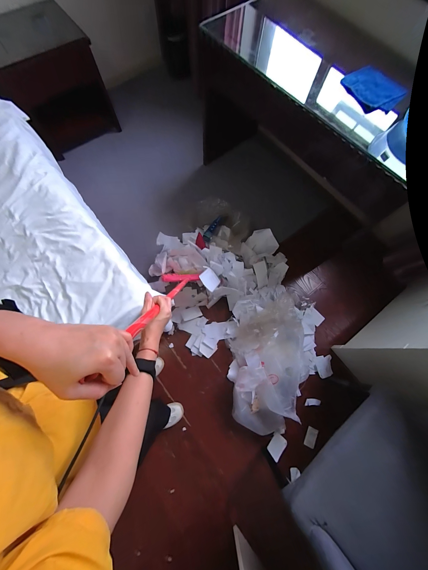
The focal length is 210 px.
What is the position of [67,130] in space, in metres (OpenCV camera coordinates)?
(-1.143, -1.208, 1.643)

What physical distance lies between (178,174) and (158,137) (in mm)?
347

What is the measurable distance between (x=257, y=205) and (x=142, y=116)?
4.261 ft

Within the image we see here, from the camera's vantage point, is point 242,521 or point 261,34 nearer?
point 242,521

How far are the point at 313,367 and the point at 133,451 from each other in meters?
1.199

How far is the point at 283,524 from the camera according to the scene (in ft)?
3.164

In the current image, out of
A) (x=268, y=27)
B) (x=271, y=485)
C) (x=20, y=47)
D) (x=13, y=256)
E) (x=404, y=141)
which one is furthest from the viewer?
(x=268, y=27)

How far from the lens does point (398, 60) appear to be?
78.6cm

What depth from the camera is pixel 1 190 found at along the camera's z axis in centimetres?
102.6

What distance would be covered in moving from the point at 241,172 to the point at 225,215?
18.58 inches

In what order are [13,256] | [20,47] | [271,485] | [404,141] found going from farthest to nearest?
[20,47]
[271,485]
[13,256]
[404,141]

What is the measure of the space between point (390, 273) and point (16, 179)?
2.256 m

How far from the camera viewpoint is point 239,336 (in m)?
1.246

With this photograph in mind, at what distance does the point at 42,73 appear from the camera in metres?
1.250

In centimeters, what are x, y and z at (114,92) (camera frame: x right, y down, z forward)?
(-83.1, -160.6, 175.3)

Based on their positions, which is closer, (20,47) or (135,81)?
(20,47)

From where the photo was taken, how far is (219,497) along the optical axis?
1001mm

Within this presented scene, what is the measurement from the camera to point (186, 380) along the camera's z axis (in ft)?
3.936

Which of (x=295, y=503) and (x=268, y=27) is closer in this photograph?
(x=295, y=503)

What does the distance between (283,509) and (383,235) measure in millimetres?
1628

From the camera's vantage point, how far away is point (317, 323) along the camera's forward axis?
132.5 centimetres

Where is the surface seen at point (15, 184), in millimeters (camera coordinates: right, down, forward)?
(-977, -494, 1034)

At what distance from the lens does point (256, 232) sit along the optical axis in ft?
4.523
